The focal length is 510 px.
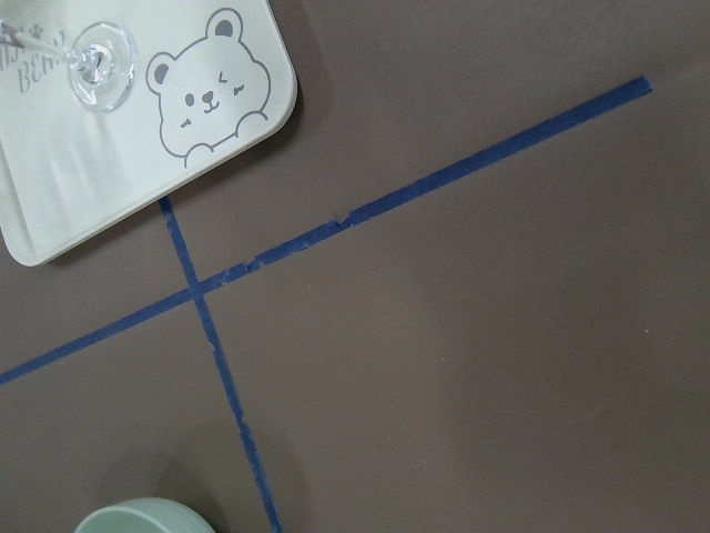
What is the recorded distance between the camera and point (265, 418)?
1.230ft

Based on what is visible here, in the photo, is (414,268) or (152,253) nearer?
(414,268)

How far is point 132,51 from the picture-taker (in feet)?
1.310

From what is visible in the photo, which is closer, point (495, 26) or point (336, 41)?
point (495, 26)

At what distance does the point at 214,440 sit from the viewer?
0.393 meters

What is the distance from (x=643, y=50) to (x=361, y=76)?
0.162 metres

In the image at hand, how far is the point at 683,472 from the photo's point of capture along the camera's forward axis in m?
0.277

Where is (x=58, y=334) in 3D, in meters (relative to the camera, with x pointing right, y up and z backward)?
(-0.263, -0.062, -0.451)

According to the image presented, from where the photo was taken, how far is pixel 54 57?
378mm

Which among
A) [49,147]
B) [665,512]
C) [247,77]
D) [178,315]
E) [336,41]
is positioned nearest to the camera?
[665,512]

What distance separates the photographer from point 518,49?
0.972 feet

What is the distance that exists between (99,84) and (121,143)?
52 millimetres

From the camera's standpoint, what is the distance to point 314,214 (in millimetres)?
351

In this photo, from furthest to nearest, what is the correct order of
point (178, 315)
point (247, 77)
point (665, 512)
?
point (178, 315) > point (247, 77) > point (665, 512)

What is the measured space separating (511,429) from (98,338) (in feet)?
1.113

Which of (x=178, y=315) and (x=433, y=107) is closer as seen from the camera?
(x=433, y=107)

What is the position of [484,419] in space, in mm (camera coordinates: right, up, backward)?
(79, -95, -316)

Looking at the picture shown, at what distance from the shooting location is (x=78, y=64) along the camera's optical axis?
0.417 m

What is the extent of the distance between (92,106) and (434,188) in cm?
29.4

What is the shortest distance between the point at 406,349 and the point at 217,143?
200 millimetres

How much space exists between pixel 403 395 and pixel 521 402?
0.074m

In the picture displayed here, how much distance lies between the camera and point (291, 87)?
343mm

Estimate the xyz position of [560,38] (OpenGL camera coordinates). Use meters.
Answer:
(0.115, 0.127, -0.288)
